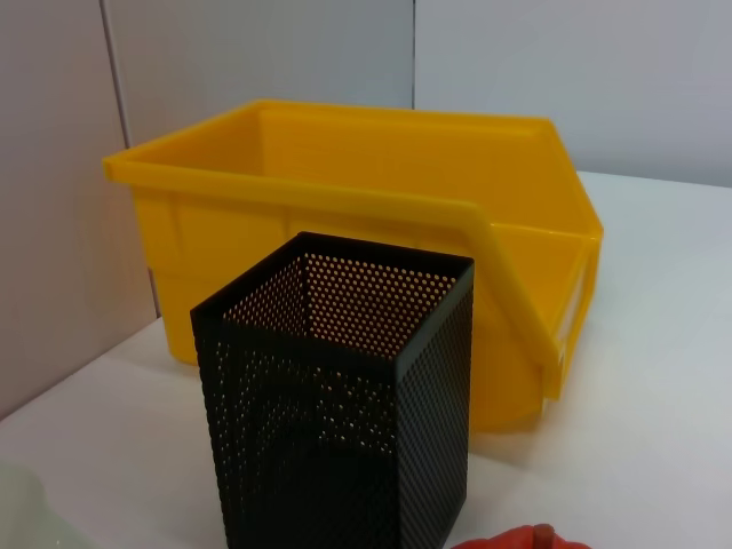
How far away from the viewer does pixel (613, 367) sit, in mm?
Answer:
376 millimeters
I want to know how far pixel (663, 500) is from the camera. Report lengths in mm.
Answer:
288 millimeters
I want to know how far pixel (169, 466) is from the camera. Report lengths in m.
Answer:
0.317 meters
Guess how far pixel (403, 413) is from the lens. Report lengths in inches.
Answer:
7.9 inches
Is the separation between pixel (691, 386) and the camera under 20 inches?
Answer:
yep
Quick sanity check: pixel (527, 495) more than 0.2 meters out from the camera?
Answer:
yep
